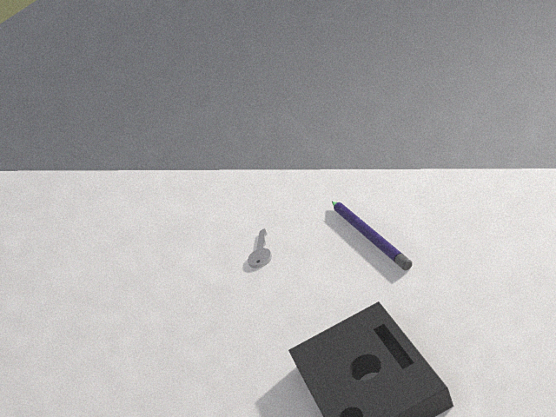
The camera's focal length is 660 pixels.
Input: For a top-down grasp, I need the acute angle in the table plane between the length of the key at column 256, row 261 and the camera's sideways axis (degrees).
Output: About 85°
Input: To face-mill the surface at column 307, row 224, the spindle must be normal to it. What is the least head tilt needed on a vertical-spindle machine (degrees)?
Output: About 0°
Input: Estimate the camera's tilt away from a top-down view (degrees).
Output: About 57°
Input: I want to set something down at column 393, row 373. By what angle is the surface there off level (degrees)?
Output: About 0°
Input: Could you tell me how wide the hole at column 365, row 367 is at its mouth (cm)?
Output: About 2.1 centimetres
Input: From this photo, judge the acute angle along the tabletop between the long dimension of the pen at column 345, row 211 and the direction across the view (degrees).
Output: About 65°
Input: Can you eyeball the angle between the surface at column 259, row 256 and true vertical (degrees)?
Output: About 89°
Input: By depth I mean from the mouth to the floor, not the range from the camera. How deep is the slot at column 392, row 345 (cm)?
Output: About 1.3 centimetres
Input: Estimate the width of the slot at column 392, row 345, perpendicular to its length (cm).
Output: About 0.9 centimetres
